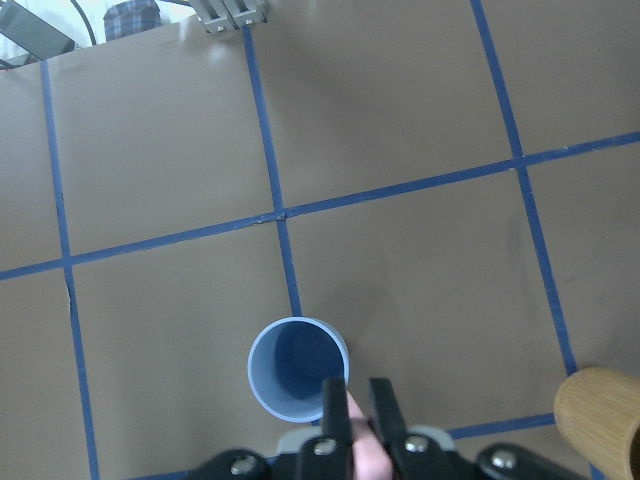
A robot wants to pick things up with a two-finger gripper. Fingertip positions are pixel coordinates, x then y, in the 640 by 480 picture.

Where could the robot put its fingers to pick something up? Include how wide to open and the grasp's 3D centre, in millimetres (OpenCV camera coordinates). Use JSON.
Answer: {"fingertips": [[255, 328], [325, 414]], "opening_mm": 89, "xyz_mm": [-25, 105, 379]}

